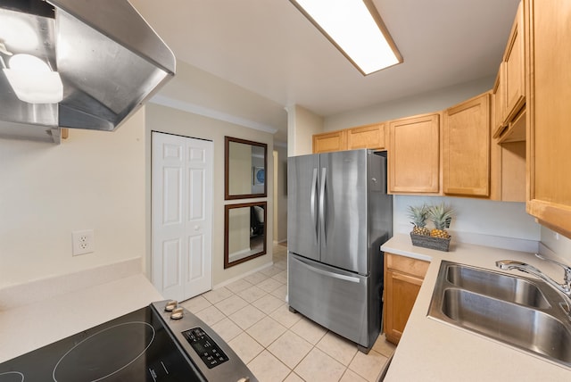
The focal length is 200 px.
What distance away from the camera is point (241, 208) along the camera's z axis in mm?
3205

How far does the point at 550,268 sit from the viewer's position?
1359mm

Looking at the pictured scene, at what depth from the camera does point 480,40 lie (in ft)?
4.63

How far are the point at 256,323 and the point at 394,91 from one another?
2821 millimetres

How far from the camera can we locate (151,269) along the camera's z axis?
2.27m

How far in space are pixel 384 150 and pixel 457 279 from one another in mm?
1270

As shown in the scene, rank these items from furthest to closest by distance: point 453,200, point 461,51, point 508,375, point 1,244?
1. point 453,200
2. point 461,51
3. point 1,244
4. point 508,375

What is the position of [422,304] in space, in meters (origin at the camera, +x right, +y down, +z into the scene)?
(0.65, 0.54, 0.97)

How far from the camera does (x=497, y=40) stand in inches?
55.1

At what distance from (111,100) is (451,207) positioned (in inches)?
104

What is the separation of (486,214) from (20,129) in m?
3.15

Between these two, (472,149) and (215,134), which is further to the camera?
(215,134)

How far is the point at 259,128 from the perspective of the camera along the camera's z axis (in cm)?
334

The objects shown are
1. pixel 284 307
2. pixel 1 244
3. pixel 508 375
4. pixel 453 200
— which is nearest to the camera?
pixel 508 375

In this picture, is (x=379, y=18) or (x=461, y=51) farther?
(x=461, y=51)

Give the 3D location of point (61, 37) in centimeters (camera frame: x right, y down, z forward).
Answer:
(-53, -36, 49)

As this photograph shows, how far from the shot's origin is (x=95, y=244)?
113cm

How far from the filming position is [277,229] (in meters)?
5.04

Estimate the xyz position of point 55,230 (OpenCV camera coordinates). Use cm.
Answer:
(-116, 20, 104)

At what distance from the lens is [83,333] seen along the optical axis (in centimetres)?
77

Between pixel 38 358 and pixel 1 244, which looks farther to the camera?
pixel 1 244

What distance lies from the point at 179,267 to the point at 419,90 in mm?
3355

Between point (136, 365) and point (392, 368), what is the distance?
809mm
